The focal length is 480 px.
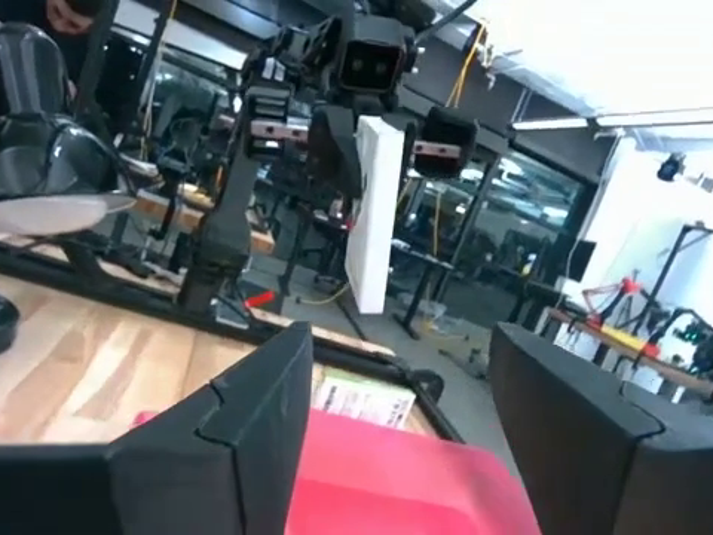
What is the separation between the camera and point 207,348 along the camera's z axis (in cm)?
66.3

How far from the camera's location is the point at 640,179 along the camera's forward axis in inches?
191.86

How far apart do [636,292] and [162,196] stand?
345.6 cm

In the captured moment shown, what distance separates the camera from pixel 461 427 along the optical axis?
9.682ft

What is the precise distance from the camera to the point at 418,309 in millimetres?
5065

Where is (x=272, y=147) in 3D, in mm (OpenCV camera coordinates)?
(-67, -96, 386)

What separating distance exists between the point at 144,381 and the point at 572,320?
366.6cm

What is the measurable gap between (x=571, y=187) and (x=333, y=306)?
288.7 cm

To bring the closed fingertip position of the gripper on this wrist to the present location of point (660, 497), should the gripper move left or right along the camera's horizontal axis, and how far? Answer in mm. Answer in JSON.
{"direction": "right", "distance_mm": 22}

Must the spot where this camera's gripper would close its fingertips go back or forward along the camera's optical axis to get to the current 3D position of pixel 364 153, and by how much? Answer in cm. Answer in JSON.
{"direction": "forward", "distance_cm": 21.5}

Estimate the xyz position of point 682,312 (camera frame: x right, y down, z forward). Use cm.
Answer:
(228.8, 31.8, 332.6)

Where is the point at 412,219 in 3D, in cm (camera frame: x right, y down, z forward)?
(57.0, -49.4, 492.5)

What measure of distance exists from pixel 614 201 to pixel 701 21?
2.544 m

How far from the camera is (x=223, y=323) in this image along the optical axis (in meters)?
0.724

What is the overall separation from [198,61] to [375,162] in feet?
14.280

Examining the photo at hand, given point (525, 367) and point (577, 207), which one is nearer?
point (525, 367)

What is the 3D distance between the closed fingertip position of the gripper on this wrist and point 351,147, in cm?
25.5

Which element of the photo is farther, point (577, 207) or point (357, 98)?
point (577, 207)

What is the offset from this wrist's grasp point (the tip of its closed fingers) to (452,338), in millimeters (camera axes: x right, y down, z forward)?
(980, 710, 4882)

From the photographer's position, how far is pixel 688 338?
3.211 meters

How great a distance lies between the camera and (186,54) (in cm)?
406.2

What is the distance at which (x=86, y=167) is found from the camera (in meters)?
0.387

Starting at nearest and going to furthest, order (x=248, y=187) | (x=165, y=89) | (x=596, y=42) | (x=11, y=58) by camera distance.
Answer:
(x=11, y=58) → (x=248, y=187) → (x=596, y=42) → (x=165, y=89)

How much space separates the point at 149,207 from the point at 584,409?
1756 mm

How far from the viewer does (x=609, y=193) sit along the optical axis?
506.0cm

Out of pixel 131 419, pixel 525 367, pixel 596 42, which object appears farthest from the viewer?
pixel 596 42

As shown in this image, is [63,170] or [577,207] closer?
[63,170]
